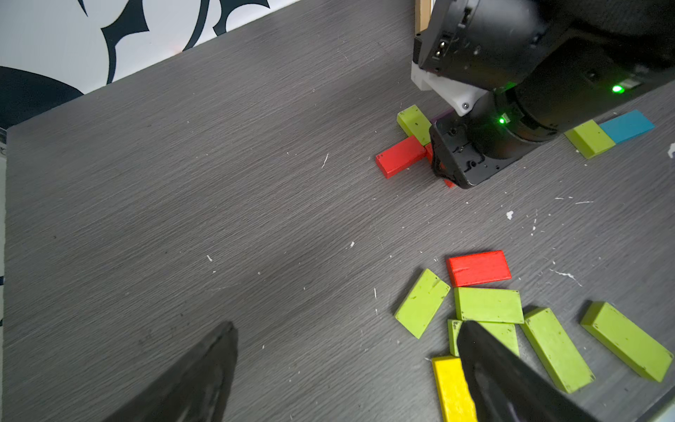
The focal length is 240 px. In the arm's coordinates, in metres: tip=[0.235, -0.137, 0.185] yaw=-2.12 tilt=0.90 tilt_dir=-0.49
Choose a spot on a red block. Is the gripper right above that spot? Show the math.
Red block: pixel (479, 268)
Going straight down, the gripper lands at: (356, 325)
Error right in the image ≈ 0.132 m
Error up in the image ≈ 0.050 m
Image right, in the arm's axes = (cos(yaw), sin(yaw)) = (cos(-2.12), sin(-2.12)) = (-0.522, -0.853)
Image up, in the arm's axes = (-sin(yaw), cos(yaw)) = (0.853, -0.522)
Move = error right × image right + error up × image up = 0.132 × (-0.522, -0.853) + 0.050 × (0.853, -0.522) = (-0.026, -0.139) m
Target = tip + move = (0.235, -0.137) + (-0.026, -0.139) = (0.209, -0.276) m
Distance to move = √((-0.026)² + (-0.139)²) = 0.141 m
Lined up (within 0.02 m)? 0.141 ≥ 0.02, so no
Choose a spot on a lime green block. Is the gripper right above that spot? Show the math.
Lime green block: pixel (568, 370)
Going straight down, the gripper lands at: (356, 325)
Error right in the image ≈ 0.193 m
Error up in the image ≈ -0.036 m
Image right, in the arm's axes = (cos(yaw), sin(yaw)) = (cos(-2.12), sin(-2.12)) = (-0.522, -0.853)
Image up, in the arm's axes = (-sin(yaw), cos(yaw)) = (0.853, -0.522)
Move = error right × image right + error up × image up = 0.193 × (-0.522, -0.853) + (-0.036) × (0.853, -0.522) = (-0.131, -0.146) m
Target = tip + move = (0.235, -0.137) + (-0.131, -0.146) = (0.104, -0.283) m
Distance to move = √((-0.131)² + (-0.146)²) = 0.196 m
Lined up (within 0.02 m)? 0.196 ≥ 0.02, so no
